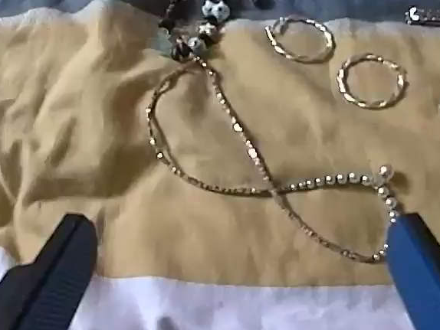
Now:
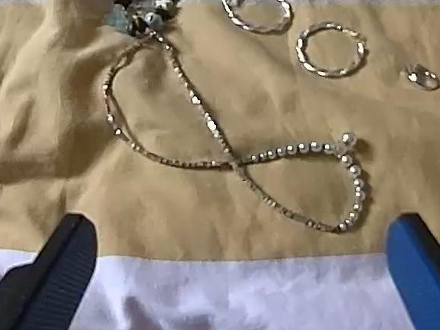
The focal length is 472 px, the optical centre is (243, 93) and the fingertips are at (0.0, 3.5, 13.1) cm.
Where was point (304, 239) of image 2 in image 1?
[339, 268]
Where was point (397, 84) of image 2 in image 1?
[435, 117]
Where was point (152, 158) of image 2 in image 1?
[192, 182]
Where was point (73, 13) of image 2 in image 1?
[118, 35]
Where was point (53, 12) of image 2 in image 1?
[97, 33]
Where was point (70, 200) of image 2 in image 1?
[109, 220]
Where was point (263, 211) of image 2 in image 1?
[299, 239]
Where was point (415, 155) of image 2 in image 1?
out of view
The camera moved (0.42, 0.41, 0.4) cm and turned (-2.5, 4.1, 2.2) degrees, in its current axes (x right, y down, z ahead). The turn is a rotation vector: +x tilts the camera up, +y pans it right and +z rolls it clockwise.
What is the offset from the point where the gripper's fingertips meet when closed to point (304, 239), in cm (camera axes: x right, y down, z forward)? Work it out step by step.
In image 1: (339, 268)
Lens distortion: too large to triangulate
Depth ≈ 19.9 cm
Right of the camera ≈ 2.7 cm
Down from the camera ≈ 6.4 cm
From the fingertips = (right, down, depth) - fingertips = (2.7, 6.4, 19.9) - (0.0, 3.5, 13.1) = (2.7, 2.9, 6.8) cm
Between the fingers? no
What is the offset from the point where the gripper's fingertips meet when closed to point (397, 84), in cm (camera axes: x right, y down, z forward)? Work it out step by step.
In image 1: (435, 117)
Lens distortion: too large to triangulate
Depth ≈ 24.9 cm
Right of the camera ≈ 8.5 cm
Down from the camera ≈ -0.5 cm
From the fingertips = (right, down, depth) - fingertips = (8.5, -0.5, 24.9) - (0.0, 3.5, 13.1) = (8.5, -4.0, 11.8) cm
Between the fingers? no
